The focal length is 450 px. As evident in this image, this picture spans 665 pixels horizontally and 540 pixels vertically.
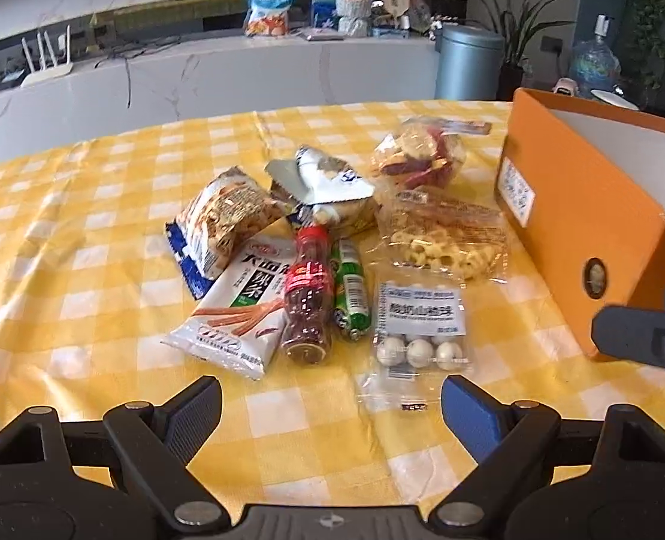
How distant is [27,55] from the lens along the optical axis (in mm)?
1264

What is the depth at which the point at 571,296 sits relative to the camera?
11.30 inches

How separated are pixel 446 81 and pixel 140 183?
4.831ft

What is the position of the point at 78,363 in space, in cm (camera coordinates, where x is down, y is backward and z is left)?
(5.9, -24.5, 16.0)

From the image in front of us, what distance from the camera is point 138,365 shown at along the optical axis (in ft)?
0.817

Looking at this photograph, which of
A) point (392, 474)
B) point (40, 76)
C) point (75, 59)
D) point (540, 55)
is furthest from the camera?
point (540, 55)

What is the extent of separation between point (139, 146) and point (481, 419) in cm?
50.8

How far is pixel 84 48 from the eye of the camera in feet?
4.489

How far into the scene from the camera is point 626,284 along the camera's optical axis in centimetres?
22.5

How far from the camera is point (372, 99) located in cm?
168.1

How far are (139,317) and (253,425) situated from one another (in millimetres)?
115

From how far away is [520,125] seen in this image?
35.2cm

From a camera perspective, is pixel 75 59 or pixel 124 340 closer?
pixel 124 340

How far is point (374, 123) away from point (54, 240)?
40.5cm

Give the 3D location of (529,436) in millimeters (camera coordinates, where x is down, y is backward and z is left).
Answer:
(34, -82, -41)

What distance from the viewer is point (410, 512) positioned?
61 millimetres

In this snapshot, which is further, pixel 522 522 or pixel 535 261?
pixel 535 261

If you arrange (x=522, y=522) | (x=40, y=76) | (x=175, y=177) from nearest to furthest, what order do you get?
(x=522, y=522) < (x=175, y=177) < (x=40, y=76)

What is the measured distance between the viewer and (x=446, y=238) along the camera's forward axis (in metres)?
0.313

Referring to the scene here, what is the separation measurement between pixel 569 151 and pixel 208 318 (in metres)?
0.271

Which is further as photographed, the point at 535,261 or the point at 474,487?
the point at 535,261

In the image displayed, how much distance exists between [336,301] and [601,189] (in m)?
0.186

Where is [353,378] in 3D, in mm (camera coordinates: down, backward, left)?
(62, -251, -12)
